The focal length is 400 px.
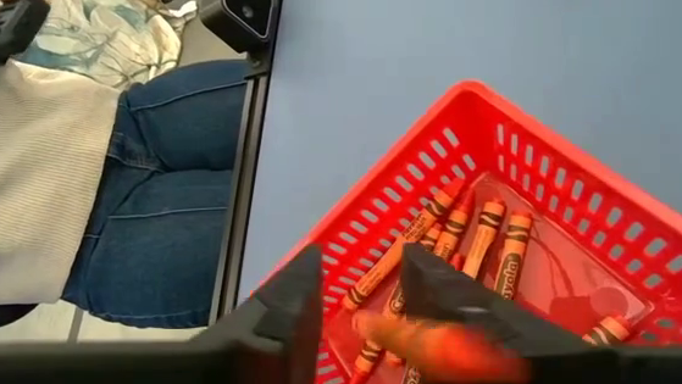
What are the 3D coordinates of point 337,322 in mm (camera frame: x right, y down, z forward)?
(-2, 70, 212)

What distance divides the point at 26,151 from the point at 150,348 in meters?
0.555

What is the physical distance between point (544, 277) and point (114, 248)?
482 millimetres

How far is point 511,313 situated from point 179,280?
1.569ft

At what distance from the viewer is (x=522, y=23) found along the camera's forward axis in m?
0.214

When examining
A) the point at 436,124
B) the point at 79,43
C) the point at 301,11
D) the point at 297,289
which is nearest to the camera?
the point at 297,289

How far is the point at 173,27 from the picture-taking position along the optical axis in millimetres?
1984

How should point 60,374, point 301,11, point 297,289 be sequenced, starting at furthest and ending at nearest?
point 301,11 > point 297,289 > point 60,374

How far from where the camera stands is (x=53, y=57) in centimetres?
155.3

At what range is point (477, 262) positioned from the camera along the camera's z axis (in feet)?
0.590

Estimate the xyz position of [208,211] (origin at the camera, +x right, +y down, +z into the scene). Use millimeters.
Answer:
(-163, 24, 480)

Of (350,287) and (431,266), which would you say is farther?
(350,287)

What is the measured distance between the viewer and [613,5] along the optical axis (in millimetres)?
194

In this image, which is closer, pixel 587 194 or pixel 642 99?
pixel 587 194

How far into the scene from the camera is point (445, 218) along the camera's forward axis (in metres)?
0.195

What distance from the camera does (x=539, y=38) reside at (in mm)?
207

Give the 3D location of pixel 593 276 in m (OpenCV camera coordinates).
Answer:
(0.103, 0.034, 0.164)

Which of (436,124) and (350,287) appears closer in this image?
(436,124)

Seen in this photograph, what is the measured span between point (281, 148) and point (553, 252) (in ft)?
0.586

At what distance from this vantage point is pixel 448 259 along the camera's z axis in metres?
0.189

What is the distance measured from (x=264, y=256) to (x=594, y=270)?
180 mm

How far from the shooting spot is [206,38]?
6.093 feet

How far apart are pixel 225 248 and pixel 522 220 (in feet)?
0.631
